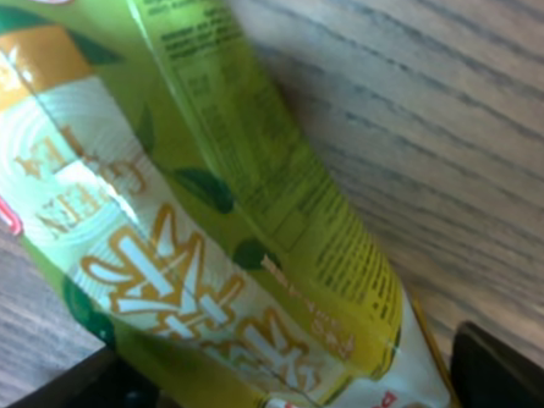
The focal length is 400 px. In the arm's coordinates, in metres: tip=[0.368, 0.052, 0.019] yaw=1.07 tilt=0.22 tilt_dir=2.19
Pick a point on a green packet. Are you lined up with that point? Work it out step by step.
Green packet: at (102, 108)
Going straight down, the gripper lands at: (304, 342)
Offset right in the picture ≈ -0.032 m
Offset up in the picture ≈ 0.056 m
Picture right, in the arm's axes = (cos(yaw), sin(yaw)) = (cos(1.07), sin(1.07)) = (0.480, 0.877)
Picture up, in the arm's axes = (-sin(yaw), cos(yaw)) = (-0.877, 0.480)
Move = offset right · picture right + offset up · picture up = -0.032 · (0.480, 0.877) + 0.056 · (-0.877, 0.480) = (-0.064, -0.001) m
New position = tip + move = (0.368, 0.052) + (-0.064, -0.001) = (0.304, 0.051) m
Distance to move = √((-0.064)² + (-0.001)²) = 0.064 m
Lined up (within 0.02 m)? 0.064 ≥ 0.02, so no
